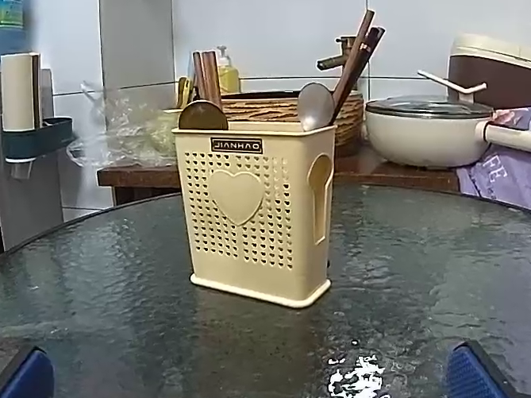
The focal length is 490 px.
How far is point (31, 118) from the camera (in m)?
0.970
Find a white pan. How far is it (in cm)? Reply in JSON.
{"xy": [427, 134], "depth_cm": 90.0}
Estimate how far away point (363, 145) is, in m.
1.195
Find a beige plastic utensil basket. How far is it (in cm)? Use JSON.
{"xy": [255, 181], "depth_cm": 41.7}
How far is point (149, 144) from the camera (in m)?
1.142
